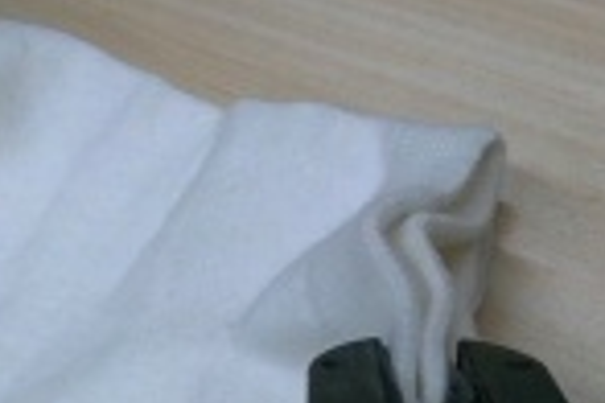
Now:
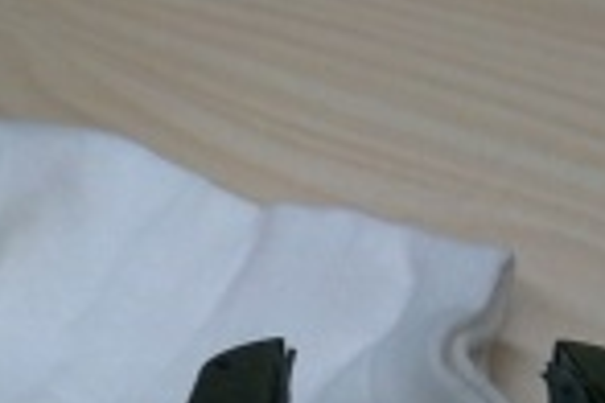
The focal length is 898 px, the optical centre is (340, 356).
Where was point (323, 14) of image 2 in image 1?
out of view
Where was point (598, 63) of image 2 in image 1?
out of view
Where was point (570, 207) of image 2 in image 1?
out of view
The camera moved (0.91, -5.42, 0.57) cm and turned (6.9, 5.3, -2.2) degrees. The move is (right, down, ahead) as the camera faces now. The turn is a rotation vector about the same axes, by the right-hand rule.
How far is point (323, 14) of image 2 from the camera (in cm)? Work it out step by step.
Match in image 1: out of view, so can't triangulate
Depth by eye ≈ 23.5 cm
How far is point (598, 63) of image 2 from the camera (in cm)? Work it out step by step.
Match in image 1: out of view, so can't triangulate
Depth by eye ≈ 20.6 cm
